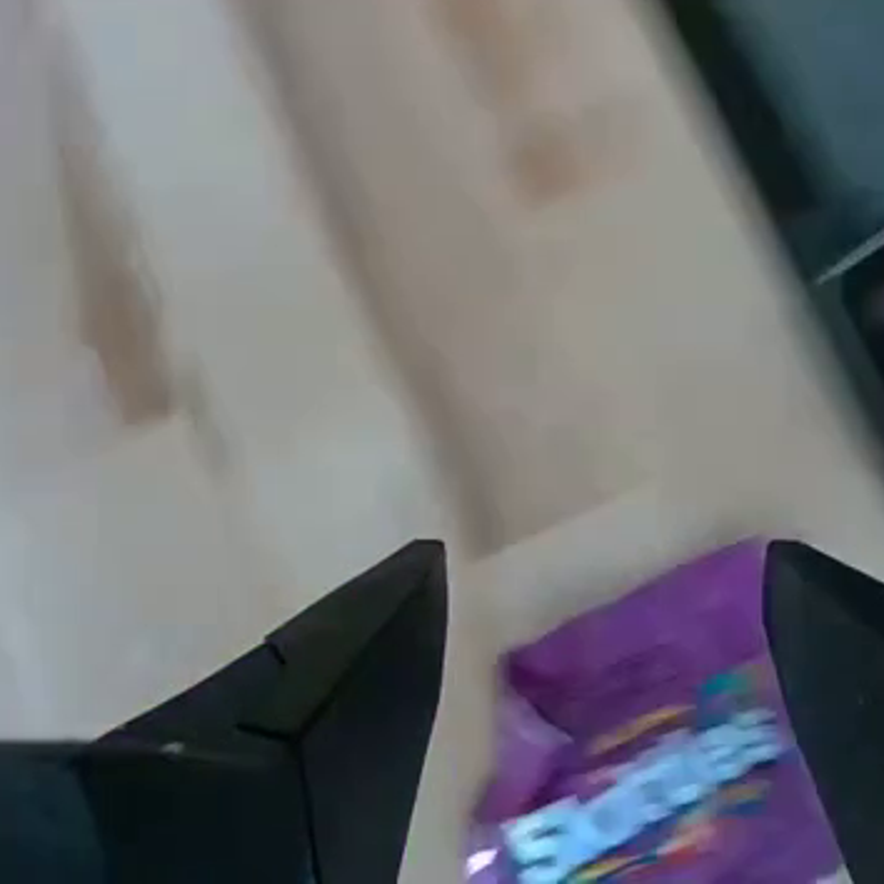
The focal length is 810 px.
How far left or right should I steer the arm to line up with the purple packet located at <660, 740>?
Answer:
About 1.4 cm right.
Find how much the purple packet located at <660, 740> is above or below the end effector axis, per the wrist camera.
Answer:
Looks like 5.9 cm down.
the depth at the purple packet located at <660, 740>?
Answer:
Close to 16.6 cm.
